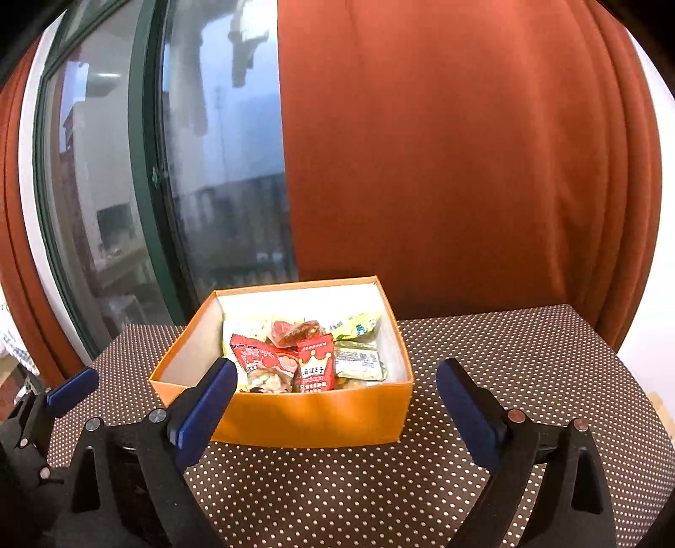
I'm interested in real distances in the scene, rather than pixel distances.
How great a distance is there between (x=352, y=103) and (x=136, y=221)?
71.5cm

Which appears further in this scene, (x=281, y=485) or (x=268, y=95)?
(x=268, y=95)

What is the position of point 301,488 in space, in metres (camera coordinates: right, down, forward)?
(-0.038, 0.214, 0.219)

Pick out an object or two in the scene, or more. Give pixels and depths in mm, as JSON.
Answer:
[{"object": "table", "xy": [526, 358], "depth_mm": 345}, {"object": "yellow packet", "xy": [357, 326], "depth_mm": 377}, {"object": "red crown packet", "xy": [314, 367], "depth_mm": 312}, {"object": "orange box", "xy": [312, 414], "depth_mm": 232}]

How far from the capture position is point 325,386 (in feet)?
0.96

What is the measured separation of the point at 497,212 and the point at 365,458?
43.9 cm

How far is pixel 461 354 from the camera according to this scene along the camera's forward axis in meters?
0.38

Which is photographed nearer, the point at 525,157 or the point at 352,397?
the point at 352,397

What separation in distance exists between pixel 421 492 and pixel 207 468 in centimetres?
24.8

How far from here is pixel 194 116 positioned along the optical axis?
464 millimetres

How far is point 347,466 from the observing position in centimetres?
24.2

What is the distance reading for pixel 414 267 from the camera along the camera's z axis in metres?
0.45

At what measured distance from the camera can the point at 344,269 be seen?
0.46 meters

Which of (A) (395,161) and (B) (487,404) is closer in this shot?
(B) (487,404)

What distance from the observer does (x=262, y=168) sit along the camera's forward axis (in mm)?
530

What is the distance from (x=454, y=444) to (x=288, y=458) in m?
0.20

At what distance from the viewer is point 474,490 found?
0.614 ft

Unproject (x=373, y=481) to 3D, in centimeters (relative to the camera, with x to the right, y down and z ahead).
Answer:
(4.0, 20.6, 22.2)
